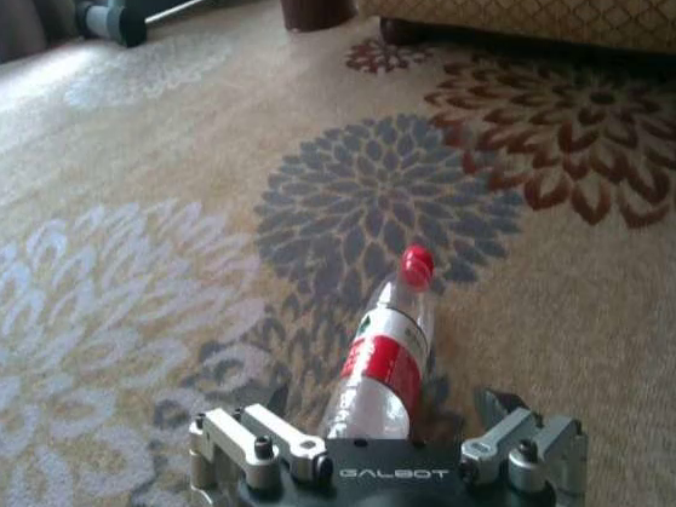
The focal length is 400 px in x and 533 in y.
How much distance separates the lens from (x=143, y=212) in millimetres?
600

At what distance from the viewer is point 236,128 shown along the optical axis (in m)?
0.737

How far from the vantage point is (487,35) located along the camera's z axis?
2.753 feet

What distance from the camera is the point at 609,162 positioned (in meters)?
0.490

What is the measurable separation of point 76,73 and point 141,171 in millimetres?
666

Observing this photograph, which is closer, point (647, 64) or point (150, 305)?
point (150, 305)

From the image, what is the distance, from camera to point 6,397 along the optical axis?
1.348 feet

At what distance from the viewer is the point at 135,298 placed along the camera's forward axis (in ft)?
1.566

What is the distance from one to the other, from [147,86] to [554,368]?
0.986 meters

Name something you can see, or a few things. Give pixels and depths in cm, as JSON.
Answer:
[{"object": "plastic bottle", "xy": [384, 351], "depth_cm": 29.4}]

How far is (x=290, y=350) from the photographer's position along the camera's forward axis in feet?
1.269

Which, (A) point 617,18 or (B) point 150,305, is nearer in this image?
(B) point 150,305

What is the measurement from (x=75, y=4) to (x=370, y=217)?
150.1 cm

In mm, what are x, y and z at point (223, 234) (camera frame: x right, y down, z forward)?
(-150, -19, 530)

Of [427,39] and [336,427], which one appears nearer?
[336,427]

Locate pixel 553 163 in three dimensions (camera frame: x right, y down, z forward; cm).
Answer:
(28.6, -9.0, 50.8)

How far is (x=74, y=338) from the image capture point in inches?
17.71

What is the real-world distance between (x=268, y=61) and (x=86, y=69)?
23.02 inches
